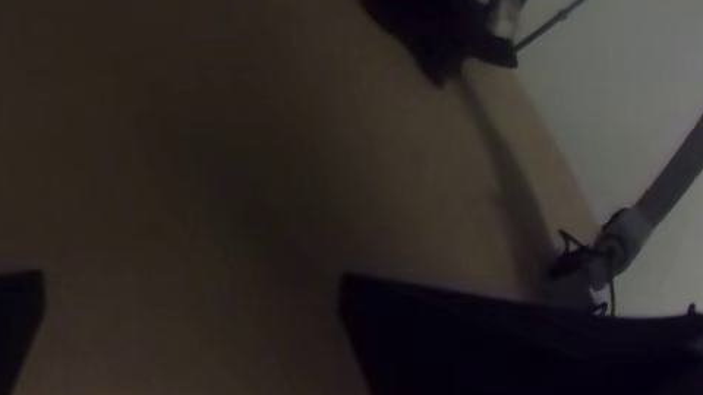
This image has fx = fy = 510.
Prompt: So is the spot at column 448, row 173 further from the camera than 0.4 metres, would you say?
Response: yep

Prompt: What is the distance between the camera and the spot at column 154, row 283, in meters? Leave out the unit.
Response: 0.290

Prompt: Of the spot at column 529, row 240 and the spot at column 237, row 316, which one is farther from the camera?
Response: spot at column 529, row 240

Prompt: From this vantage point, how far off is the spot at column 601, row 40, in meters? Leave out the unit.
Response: 1.279

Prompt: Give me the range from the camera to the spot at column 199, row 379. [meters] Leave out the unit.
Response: 0.287

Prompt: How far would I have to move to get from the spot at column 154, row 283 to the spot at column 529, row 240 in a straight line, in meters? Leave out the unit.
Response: 0.493

